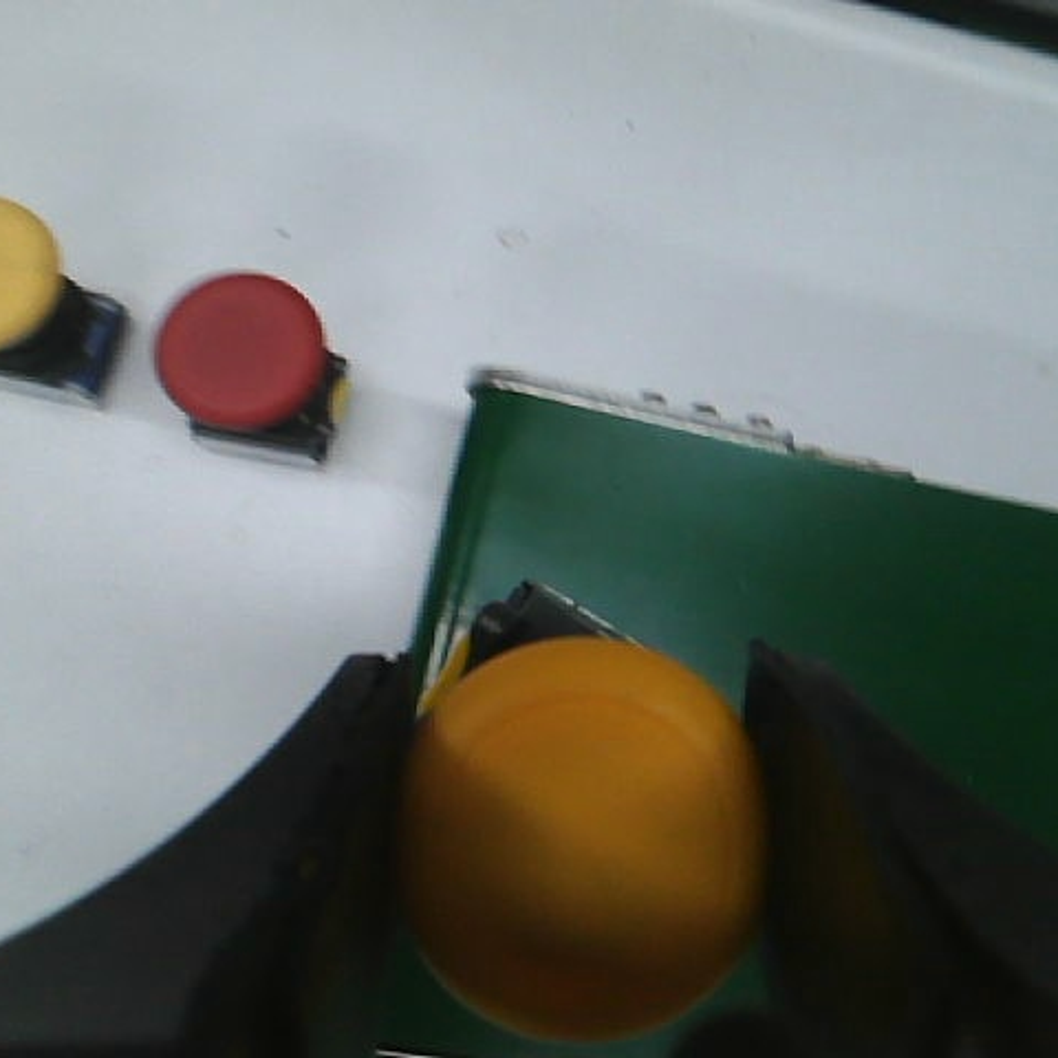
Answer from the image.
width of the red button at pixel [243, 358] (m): 0.037
